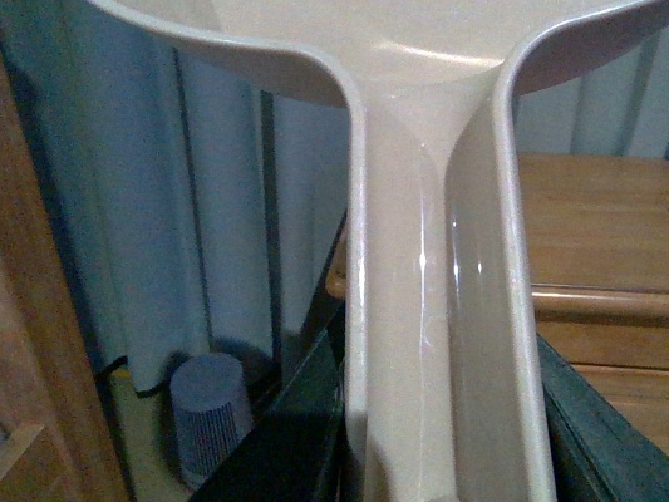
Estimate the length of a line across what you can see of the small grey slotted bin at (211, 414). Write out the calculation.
Physical size ≈ 11.9 cm
Opposite edges: (175, 425), (251, 415)
Size in pixels = √((251 - 175)² + (425 - 415)²) = 77 px
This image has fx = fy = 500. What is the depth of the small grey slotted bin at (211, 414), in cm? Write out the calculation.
Depth = focal length × physical size / size in pixels = 500 × 11.9 / 77 = 77.3 cm
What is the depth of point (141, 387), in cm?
94.5
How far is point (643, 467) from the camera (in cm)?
6.2
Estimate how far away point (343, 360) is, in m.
0.083
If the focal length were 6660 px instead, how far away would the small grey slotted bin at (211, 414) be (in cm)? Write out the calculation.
Depth = focal length × physical size / size in pixels = 6660 × 11.9 / 77 = 1029.3 cm
